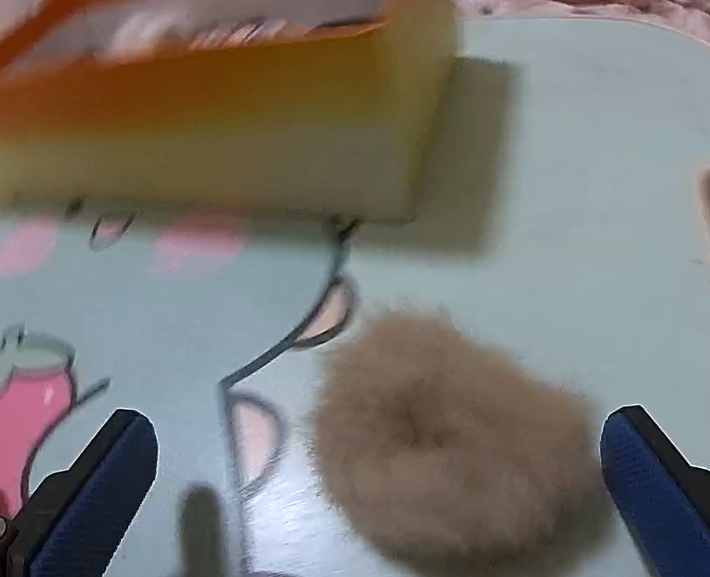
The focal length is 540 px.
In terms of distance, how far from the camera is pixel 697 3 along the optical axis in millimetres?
613

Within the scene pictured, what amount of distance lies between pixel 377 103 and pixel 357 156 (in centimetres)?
2.2

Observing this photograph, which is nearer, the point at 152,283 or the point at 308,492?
the point at 308,492

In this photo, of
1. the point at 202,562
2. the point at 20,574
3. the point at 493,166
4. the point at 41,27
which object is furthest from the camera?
the point at 41,27

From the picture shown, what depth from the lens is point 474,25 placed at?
0.27 m

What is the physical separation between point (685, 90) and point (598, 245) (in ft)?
0.39

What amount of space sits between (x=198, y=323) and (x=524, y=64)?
192mm

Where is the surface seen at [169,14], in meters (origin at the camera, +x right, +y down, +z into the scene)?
(-0.111, -0.158, 0.271)

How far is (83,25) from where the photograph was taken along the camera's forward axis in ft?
0.94

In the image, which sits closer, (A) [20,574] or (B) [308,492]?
(A) [20,574]

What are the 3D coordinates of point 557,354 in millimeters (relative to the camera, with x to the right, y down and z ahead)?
(53, 18, 134)

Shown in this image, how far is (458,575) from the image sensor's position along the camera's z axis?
10.3cm

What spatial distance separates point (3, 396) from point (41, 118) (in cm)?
11.0

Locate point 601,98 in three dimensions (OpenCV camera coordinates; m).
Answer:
(0.108, -0.083, 0.207)

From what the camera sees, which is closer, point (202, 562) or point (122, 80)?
point (202, 562)

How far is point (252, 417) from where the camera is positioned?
13.9 cm

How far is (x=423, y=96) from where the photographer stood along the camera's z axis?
184 mm

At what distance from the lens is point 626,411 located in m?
0.10

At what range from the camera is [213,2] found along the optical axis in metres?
0.26

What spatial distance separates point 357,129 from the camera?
155 mm

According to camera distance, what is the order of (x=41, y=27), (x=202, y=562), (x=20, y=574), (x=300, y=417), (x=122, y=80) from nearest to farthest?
(x=20, y=574) → (x=202, y=562) → (x=300, y=417) → (x=122, y=80) → (x=41, y=27)

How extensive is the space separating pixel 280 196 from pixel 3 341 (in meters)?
0.12
